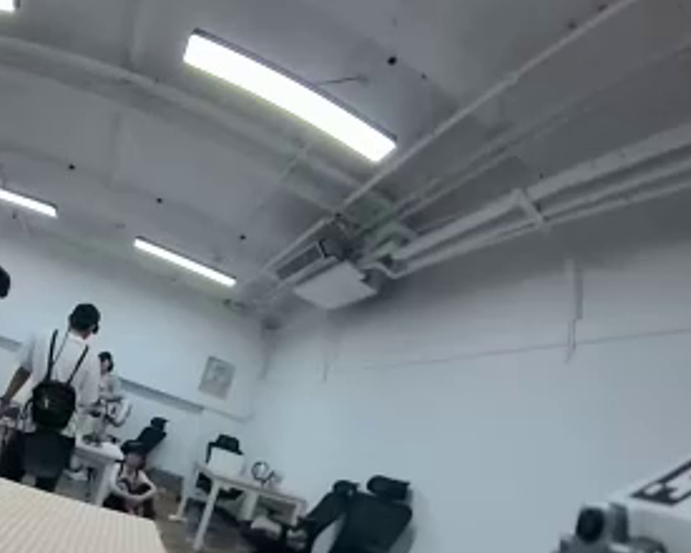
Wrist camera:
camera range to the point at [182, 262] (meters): 4.02
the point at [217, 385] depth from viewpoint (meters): 5.16
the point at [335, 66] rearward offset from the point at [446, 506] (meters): 0.44
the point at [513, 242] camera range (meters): 3.14
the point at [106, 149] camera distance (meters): 3.43
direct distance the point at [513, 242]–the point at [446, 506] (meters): 2.00
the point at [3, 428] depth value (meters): 1.51
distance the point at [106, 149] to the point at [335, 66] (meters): 2.36
